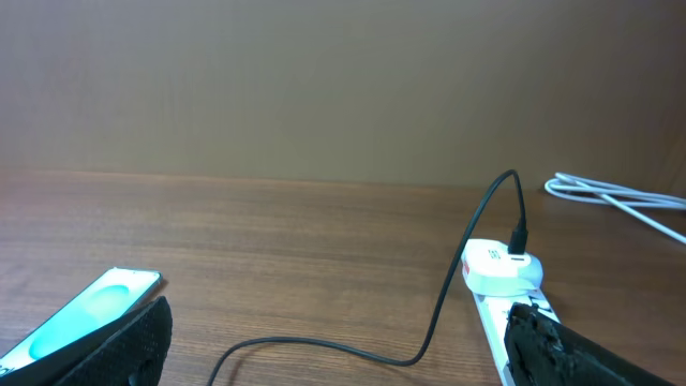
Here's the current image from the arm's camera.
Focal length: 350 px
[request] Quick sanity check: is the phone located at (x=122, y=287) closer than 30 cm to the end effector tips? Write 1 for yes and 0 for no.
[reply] 0
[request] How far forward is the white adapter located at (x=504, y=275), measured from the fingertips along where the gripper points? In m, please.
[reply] 0.193 m
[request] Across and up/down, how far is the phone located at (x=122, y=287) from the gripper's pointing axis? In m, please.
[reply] 0.232 m left and 0.173 m down
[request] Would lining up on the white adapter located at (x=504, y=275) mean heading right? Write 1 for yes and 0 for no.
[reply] 1
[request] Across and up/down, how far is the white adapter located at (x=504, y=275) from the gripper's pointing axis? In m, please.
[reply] 0.153 m right and 0.135 m down
